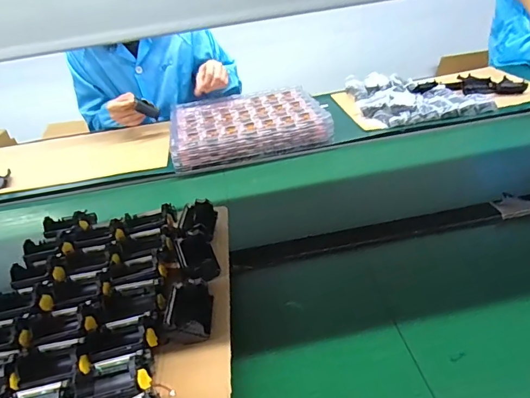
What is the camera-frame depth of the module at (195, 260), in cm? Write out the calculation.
Edge pixels: (190, 235), (206, 281)
Physical span parallel to the image plane ≈ 6.7 cm
Span in the image = √((206 − 190)² + (281 − 235)²) = 49 px
Focal length ≈ 420 px
Depth = focal length × physical span / span in the image = 420 × 6.7 / 49 = 57.4 cm
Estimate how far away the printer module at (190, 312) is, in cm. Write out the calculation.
Edge pixels: (188, 280), (188, 343)
Physical span parallel to the image plane ≈ 7.6 cm
Span in the image = 343 − 280 = 63 px
Depth = focal length × physical span / span in the image = 420 × 7.6 / 63 = 50.7 cm
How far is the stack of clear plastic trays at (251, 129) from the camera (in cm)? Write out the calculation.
Edge pixels: (170, 141), (330, 112)
Physical span parallel to the image plane ≈ 41.6 cm
Span in the image = √((330 − 170)² + (141 − 112)²) = 163 px
Depth = focal length × physical span / span in the image = 420 × 41.6 / 163 = 107.2 cm
